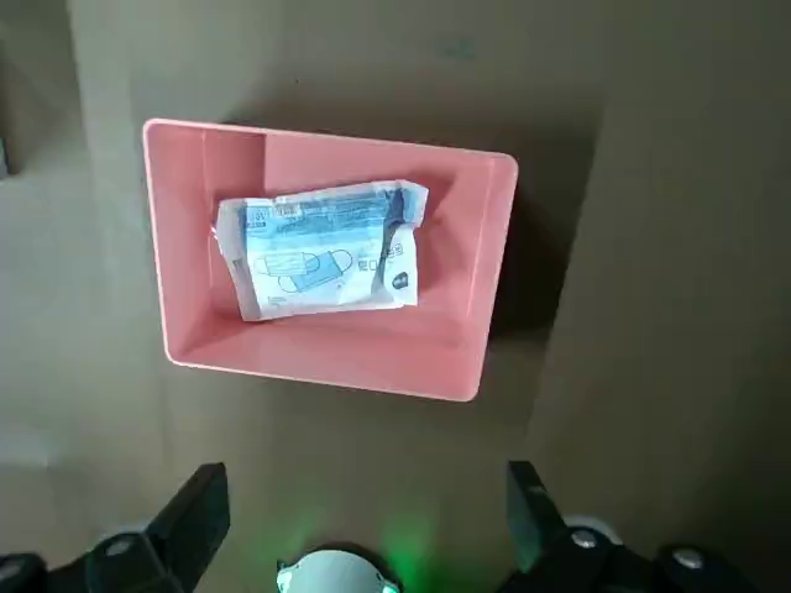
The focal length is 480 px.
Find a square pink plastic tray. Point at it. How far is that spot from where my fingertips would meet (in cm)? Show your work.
Where the fingertips would meet: pixel (370, 466), depth ~ 15.6 cm
Square pink plastic tray: pixel (333, 381), depth ~ 48.4 cm
Ahead = object depth - fingertip depth = 48.4 - 15.6 = 32.8 cm
Right of the fingertips ~ -5.6 cm
Down from the fingertips ~ 2.9 cm
Straight-line distance = sqrt(ahead**2 + right**2 + down**2) = sqrt(32.8**2 + (-5.6)**2 + 2.9**2) = 33.4 cm
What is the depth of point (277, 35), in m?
0.459
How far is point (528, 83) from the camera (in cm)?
45.6
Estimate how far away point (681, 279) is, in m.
0.514
